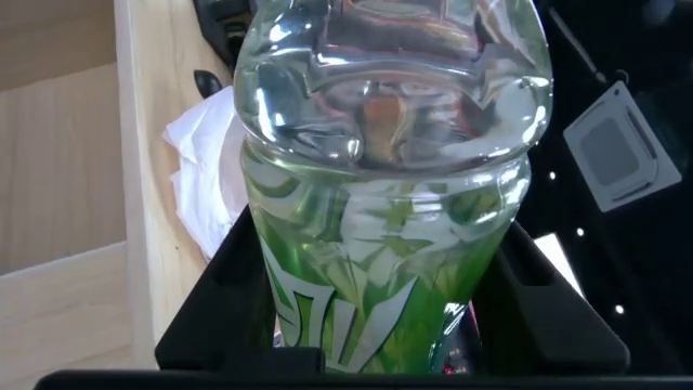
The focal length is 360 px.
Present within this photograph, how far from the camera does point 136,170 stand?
359mm

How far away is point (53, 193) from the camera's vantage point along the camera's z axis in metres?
1.005

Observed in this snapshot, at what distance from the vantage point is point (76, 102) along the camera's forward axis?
112.7cm

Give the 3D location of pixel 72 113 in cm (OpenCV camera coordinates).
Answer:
(-86.1, -26.1, 111.1)

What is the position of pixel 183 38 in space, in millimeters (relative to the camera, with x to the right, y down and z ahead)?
(-284, -282, 627)

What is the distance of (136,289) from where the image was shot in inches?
12.06

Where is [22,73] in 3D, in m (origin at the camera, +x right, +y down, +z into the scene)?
(-0.927, -0.354, 1.011)

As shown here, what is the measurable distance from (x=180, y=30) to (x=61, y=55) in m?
0.646

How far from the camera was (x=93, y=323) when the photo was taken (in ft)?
0.927

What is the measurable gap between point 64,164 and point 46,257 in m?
0.285

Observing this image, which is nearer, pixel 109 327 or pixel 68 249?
pixel 109 327

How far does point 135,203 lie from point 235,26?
765 millimetres

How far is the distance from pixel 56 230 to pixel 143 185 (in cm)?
84.0

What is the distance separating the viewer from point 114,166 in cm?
101.1

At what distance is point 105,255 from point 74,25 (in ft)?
3.152

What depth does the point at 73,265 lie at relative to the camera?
11.87 inches

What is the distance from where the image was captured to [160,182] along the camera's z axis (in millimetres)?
391

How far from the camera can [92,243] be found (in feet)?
3.037

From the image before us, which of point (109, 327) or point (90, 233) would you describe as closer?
point (109, 327)

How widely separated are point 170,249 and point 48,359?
13.1cm

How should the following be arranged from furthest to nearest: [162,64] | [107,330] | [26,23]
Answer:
[26,23]
[162,64]
[107,330]

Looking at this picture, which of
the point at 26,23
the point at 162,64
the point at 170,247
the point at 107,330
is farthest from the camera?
the point at 26,23

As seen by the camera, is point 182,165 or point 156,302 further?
point 182,165
